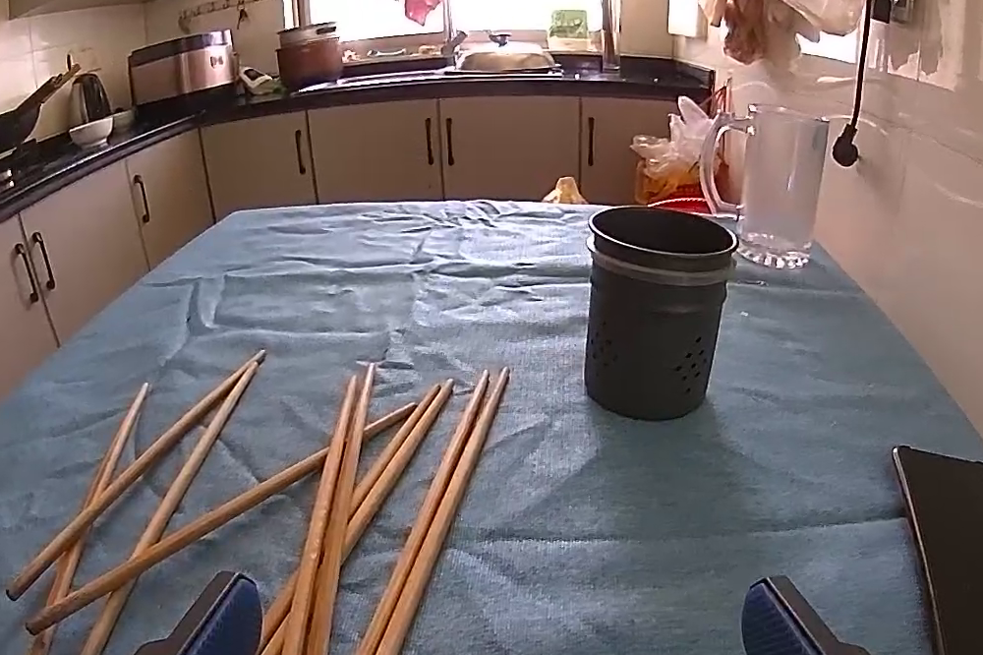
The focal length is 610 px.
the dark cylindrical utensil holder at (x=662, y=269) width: 3 inches.
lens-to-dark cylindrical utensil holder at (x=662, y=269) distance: 11 inches.
